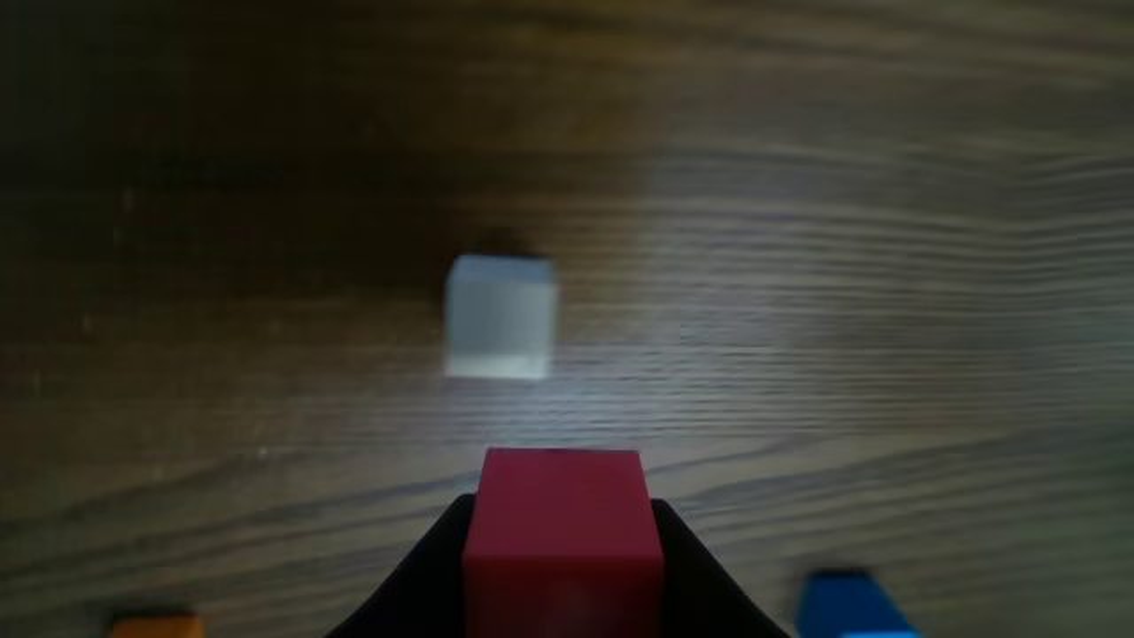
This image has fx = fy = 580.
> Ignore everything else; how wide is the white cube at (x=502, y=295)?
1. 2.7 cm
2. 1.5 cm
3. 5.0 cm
1
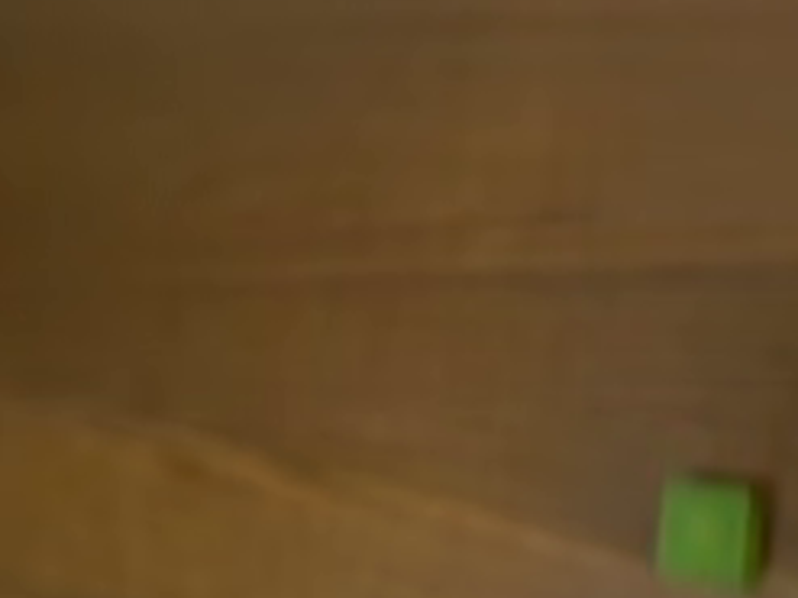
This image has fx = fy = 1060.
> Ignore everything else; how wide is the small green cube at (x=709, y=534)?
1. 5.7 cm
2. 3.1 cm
2
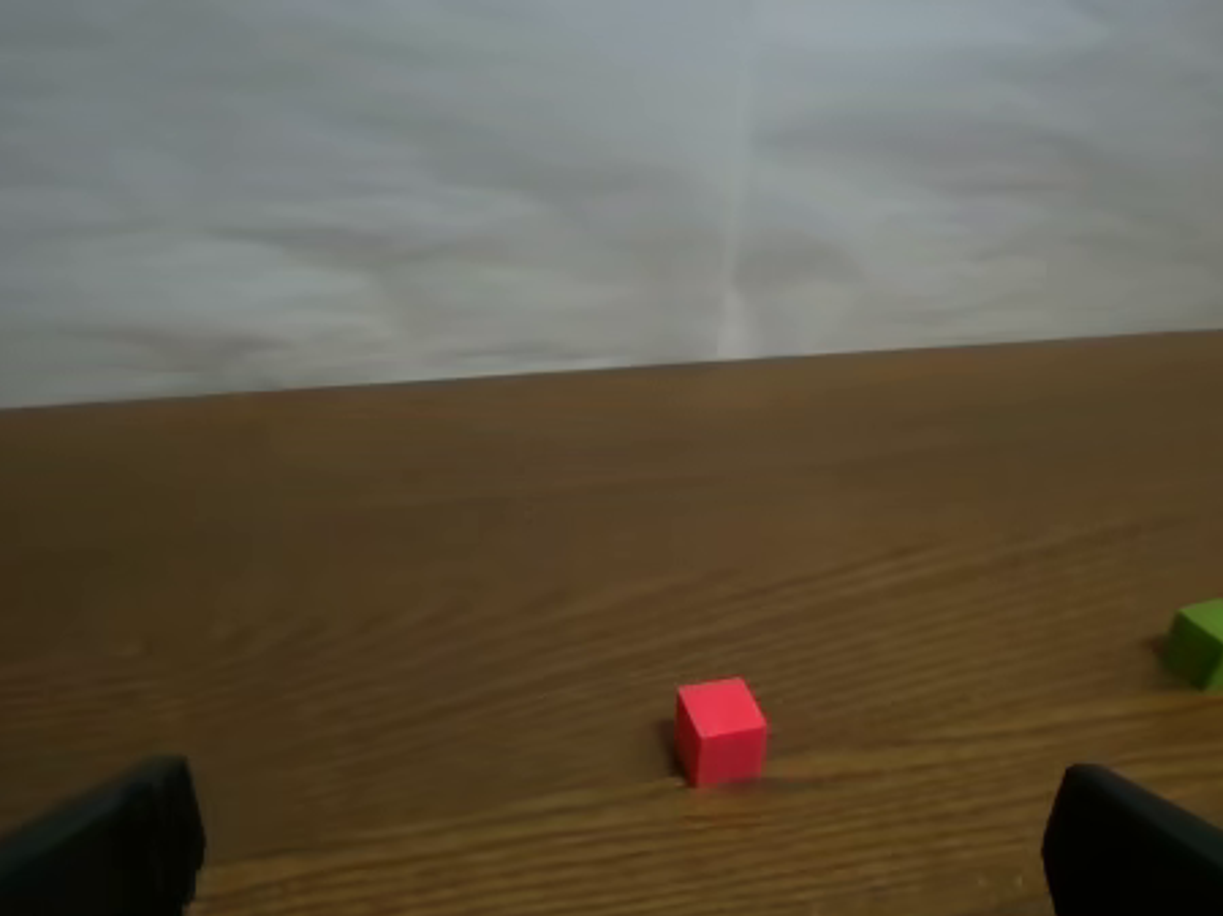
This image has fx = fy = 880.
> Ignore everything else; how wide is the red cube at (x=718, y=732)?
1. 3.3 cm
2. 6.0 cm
1
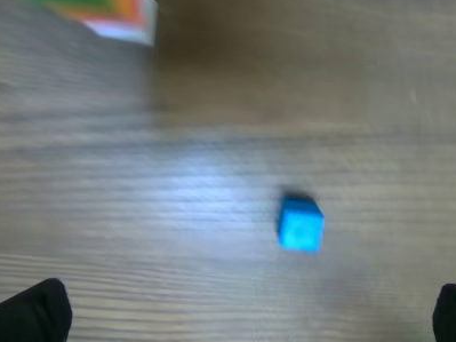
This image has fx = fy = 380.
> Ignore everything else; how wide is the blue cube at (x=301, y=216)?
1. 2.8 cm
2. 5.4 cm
1
